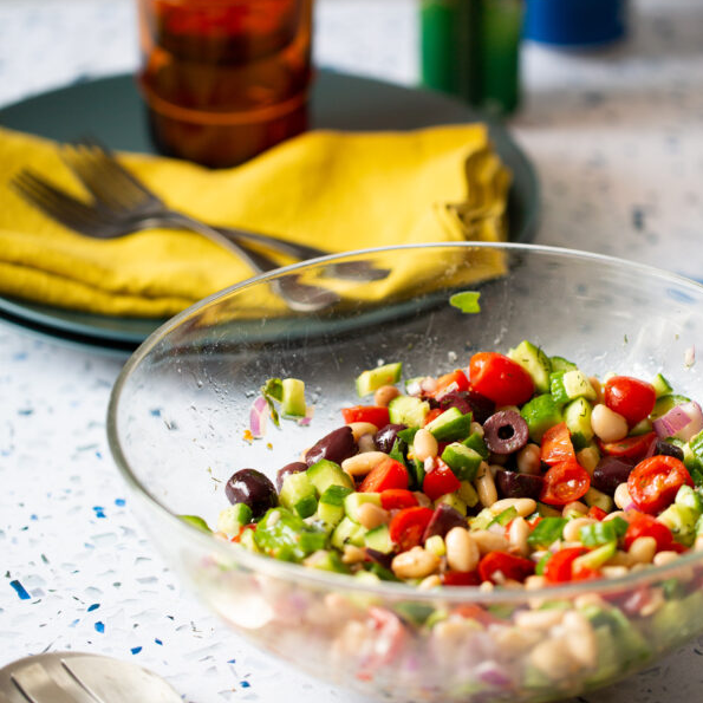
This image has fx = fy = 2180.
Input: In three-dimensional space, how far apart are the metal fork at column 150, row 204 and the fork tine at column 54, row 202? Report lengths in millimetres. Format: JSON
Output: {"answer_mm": 42}
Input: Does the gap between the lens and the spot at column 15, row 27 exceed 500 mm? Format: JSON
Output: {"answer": true}
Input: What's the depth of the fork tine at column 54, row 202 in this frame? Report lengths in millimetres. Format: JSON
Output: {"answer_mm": 959}
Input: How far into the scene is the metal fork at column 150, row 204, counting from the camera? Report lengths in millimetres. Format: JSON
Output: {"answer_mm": 958}
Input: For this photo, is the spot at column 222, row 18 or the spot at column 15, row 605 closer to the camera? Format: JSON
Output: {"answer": "spot at column 15, row 605"}
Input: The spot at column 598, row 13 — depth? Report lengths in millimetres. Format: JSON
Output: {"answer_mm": 1159}
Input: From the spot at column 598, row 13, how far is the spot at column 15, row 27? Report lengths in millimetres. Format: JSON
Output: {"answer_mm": 319}
